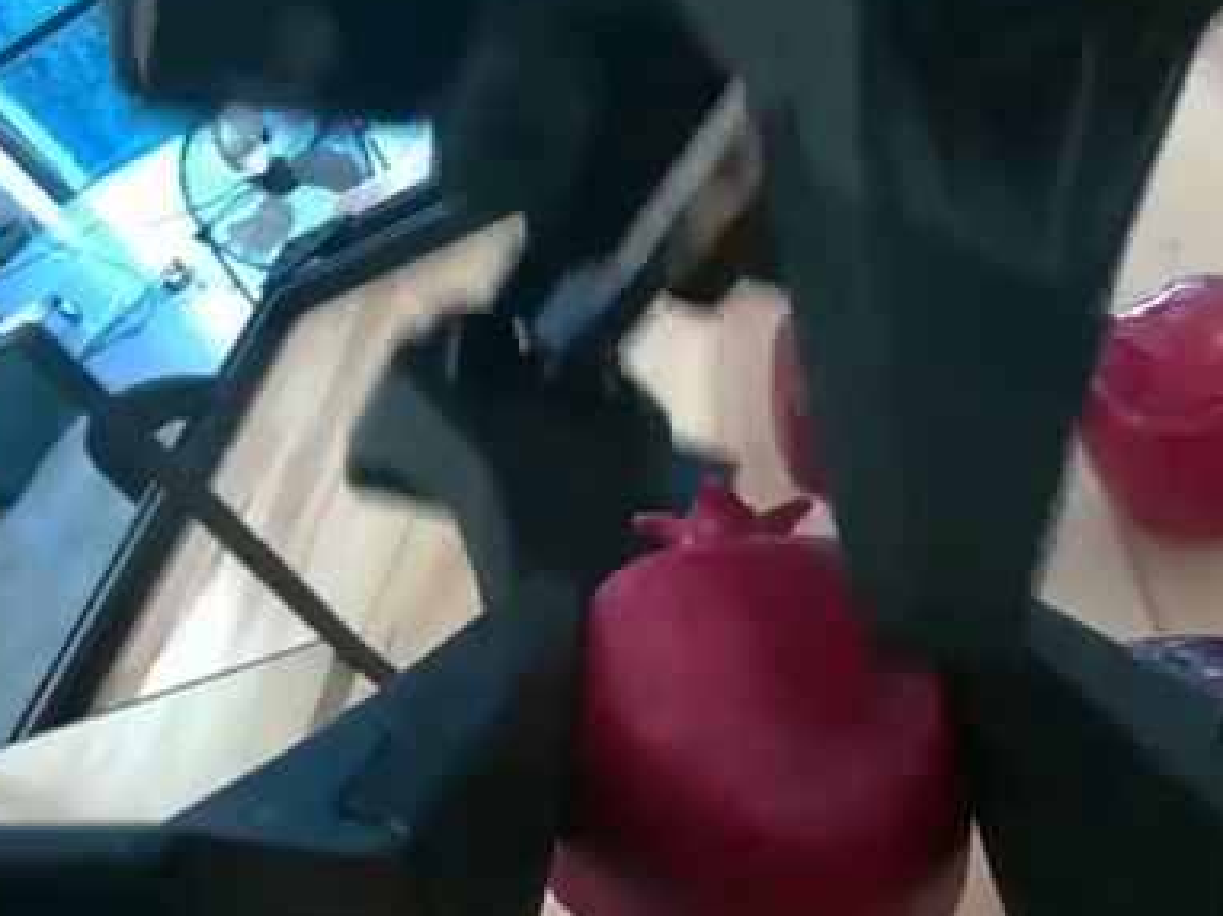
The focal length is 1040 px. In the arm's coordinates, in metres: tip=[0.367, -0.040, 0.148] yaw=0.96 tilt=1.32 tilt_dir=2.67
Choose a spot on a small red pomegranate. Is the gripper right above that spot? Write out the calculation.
Small red pomegranate: pixel (769, 827)
Where the gripper would land: (775, 621)
Gap right in the picture ~ 0.000 m
Gap up in the picture ~ -0.028 m
Picture right, in the arm's axes = (cos(yaw), sin(yaw)) = (cos(0.96), sin(0.96)) = (0.574, 0.819)
Picture up, in the arm's axes = (-sin(yaw), cos(yaw)) = (-0.819, 0.574)
Move = gap right * picture right + gap up * picture up = 0.000 * (0.574, 0.819) + (-0.028) * (-0.819, 0.574) = (0.023, -0.016) m
New position = tip + move = (0.367, -0.040) + (0.023, -0.016) = (0.390, -0.056) m
Distance to move = sqrt(0.023**2 + (-0.016)**2) = 0.028 m
Lined up (within 0.02 m)? 0.028 >= 0.02, so no
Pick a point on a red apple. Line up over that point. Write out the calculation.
Red apple: pixel (1208, 408)
Where the gripper would land: (775, 621)
Gap right in the picture ~ 0.074 m
Gap up in the picture ~ 0.126 m
Picture right, in the arm's axes = (cos(yaw), sin(yaw)) = (cos(0.96), sin(0.96)) = (0.574, 0.819)
Picture up, in the arm's axes = (-sin(yaw), cos(yaw)) = (-0.819, 0.574)
Move = gap right * picture right + gap up * picture up = 0.074 * (0.574, 0.819) + 0.126 * (-0.819, 0.574) = (-0.061, 0.133) m
New position = tip + move = (0.367, -0.040) + (-0.061, 0.133) = (0.306, 0.093) m
Distance to move = sqrt((-0.061)**2 + 0.133**2) = 0.146 m
Lined up to begin with (within 0.02 m)? 0.146 >= 0.02, so no
